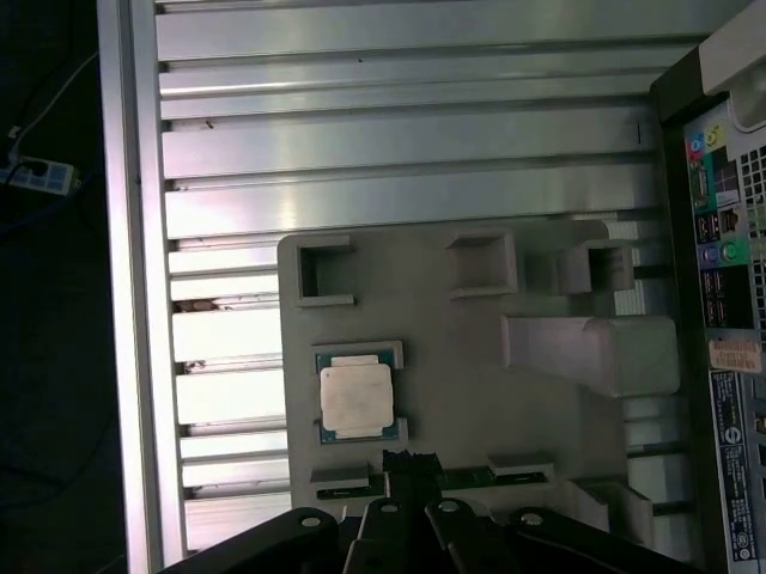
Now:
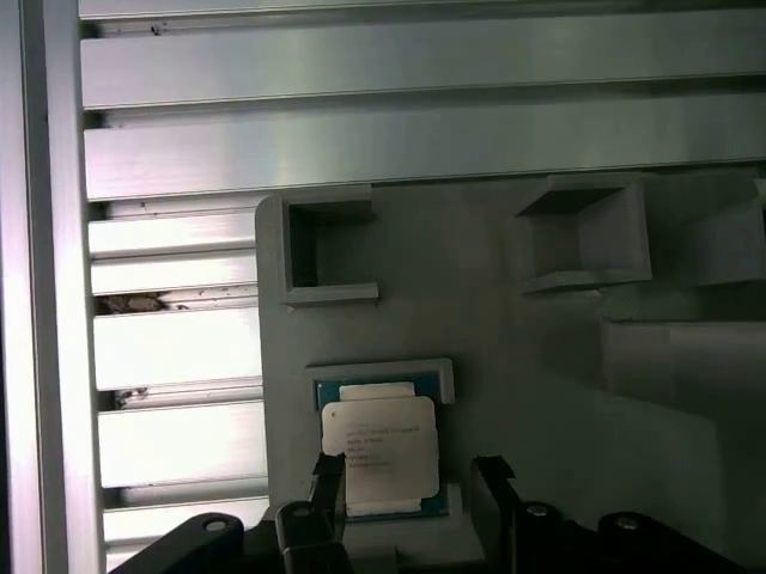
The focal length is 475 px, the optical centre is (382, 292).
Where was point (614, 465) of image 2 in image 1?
[510, 410]
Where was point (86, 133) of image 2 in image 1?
[167, 194]
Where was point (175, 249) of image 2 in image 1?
[224, 270]
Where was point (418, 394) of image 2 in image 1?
[380, 362]
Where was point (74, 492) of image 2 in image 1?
[162, 428]
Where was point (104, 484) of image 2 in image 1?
[180, 423]
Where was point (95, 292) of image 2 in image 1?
[173, 298]
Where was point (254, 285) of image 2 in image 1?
[276, 293]
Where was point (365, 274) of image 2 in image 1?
[348, 286]
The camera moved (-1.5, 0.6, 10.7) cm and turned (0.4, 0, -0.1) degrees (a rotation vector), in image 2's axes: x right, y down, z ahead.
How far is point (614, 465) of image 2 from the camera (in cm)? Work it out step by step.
In image 1: (510, 410)
Lens distortion: small
Corrected for the turn = (510, 410) rotated by (-0.4, 0, 0.1) degrees = (510, 414)
Shift in x = 510 - 614 = -104 px
Pixels from centre = 510 - 382 = 128 px
Depth = (focal length * move right - pixels from centre * move ahead) / shift = (475 * (-1.5) - 128 * 10.7) / (-104) = (-712.5 - 1369.6) / (-104) = -2082.1 / (-104) = 20.0 cm
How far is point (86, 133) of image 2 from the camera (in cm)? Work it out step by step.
In image 1: (167, 194)
Lens distortion: small
Corrected for the turn = (167, 194) rotated by (-0.4, 0, 0.1) degrees = (167, 197)
Shift in x = 167 - 86 = 81 px
Pixels from centre = 167 - 382 = -215 px
Depth = (focal length * move right - pixels from centre * move ahead) / shift = (475 * (-1.5) - (-215) * 10.7) / 81 = (-712.5 - (-2300.5)) / 81 = 1588 / 81 = 19.6 cm
